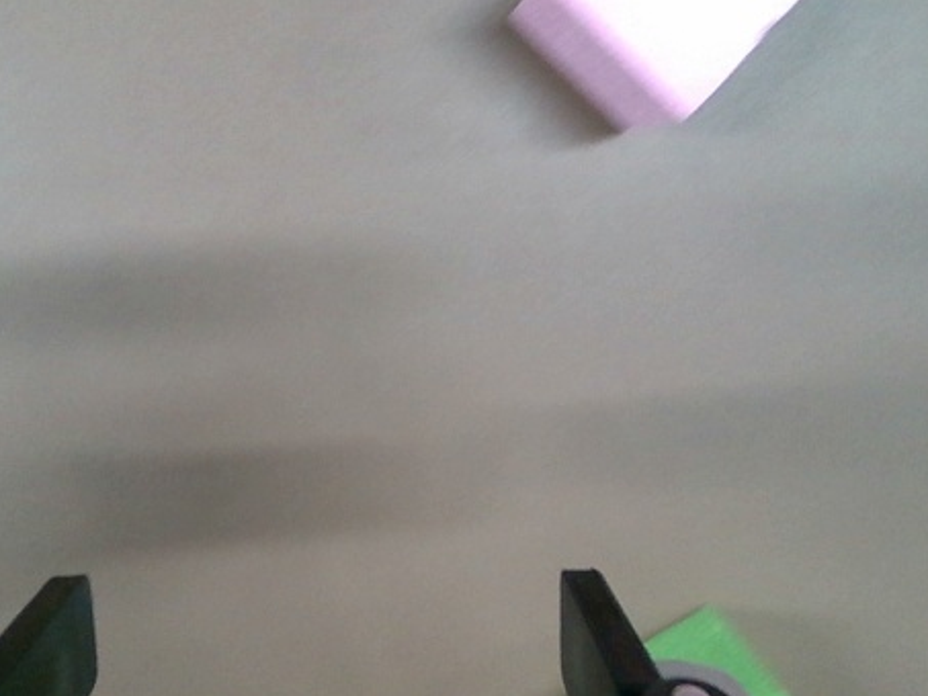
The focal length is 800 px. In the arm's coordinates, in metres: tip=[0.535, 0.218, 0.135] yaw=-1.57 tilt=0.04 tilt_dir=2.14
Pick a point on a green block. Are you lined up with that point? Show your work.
Green block: pixel (718, 645)
Where the gripper would land: (361, 401)
Offset right in the picture ≈ 0.134 m
Offset up in the picture ≈ -0.093 m
Picture right, in the arm's axes = (cos(yaw), sin(yaw)) = (cos(-1.57), sin(-1.57)) = (0.001, -1.000)
Picture up, in the arm's axes = (-sin(yaw), cos(yaw)) = (1.000, 0.001)
Move = offset right · picture right + offset up · picture up = 0.134 · (0.001, -1.000) + (-0.093) · (1.000, 0.001) = (-0.093, -0.134) m
New position = tip + move = (0.535, 0.218) + (-0.093, -0.134) = (0.442, 0.084) m
Length of the move = √((-0.093)² + (-0.134)²) = 0.163 m
Lined up (within 0.02 m)? 0.163 ≥ 0.02, so no
